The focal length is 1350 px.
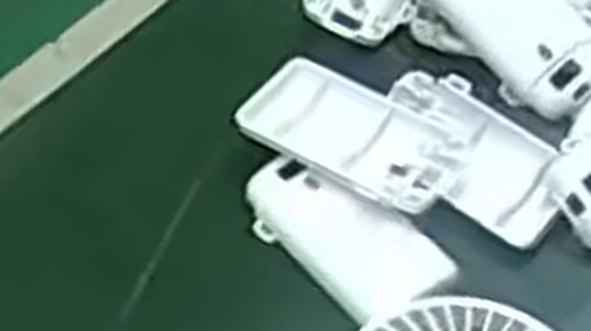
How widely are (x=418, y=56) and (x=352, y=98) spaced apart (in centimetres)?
4.9

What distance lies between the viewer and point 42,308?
54.1 cm

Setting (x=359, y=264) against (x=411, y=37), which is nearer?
(x=359, y=264)

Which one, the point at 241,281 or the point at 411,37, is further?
the point at 411,37

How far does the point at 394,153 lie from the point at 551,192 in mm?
67

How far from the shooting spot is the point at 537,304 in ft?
1.711

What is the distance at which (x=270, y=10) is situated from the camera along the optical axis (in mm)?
612

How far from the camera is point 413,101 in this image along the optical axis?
576 mm

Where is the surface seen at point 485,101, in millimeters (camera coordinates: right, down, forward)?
(82, -28, 578)

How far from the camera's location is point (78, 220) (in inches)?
22.42

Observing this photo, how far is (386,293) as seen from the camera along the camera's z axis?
1.775ft

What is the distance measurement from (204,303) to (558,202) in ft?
0.484

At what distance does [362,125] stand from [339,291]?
71mm

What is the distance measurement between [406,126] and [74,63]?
0.169 metres

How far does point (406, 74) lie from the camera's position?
0.586 m

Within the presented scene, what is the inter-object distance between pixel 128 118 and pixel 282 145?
0.073 meters

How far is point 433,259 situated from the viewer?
21.19 inches

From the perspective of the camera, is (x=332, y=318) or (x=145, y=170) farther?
(x=145, y=170)

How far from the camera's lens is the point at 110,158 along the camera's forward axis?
583 mm

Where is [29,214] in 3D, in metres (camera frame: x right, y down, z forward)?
(-0.107, 0.020, 0.562)

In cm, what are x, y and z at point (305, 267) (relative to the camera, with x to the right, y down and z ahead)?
(0.4, 4.2, 55.4)
